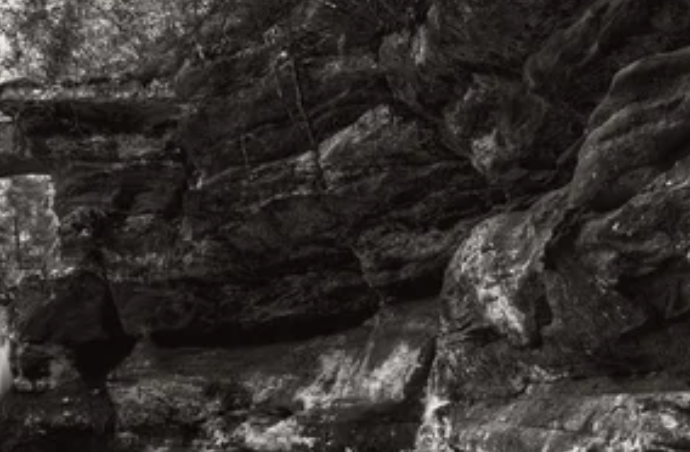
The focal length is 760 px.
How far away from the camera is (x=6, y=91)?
13.6 meters

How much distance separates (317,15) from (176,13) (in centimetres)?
358

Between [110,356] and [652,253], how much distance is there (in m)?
10.3

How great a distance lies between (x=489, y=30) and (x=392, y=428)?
4.08 metres

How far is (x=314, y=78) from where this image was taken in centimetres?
1025

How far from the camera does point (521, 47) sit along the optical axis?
24.3 feet

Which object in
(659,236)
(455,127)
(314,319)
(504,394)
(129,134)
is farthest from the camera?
(129,134)

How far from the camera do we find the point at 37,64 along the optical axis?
24.0 m

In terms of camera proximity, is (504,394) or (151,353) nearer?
(504,394)

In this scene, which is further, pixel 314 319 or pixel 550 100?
pixel 314 319

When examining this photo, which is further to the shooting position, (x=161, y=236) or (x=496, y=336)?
(x=161, y=236)

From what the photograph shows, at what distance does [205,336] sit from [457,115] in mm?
5720

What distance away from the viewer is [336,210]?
33.1ft

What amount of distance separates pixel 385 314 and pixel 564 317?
12.5 feet

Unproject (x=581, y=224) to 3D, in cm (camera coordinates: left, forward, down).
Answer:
(-163, 556, 0)

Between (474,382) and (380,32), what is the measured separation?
4.75m

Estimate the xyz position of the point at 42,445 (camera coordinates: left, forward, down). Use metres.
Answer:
(4.87, 11.69, 3.54)

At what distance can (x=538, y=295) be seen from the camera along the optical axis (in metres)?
6.22

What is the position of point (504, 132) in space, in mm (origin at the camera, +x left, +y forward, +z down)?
(-1571, 7946, -937)

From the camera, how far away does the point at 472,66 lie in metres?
8.00

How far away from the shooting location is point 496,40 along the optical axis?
7411 millimetres

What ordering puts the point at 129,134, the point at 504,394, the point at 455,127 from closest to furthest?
the point at 504,394 < the point at 455,127 < the point at 129,134

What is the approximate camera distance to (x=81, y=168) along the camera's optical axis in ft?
43.1
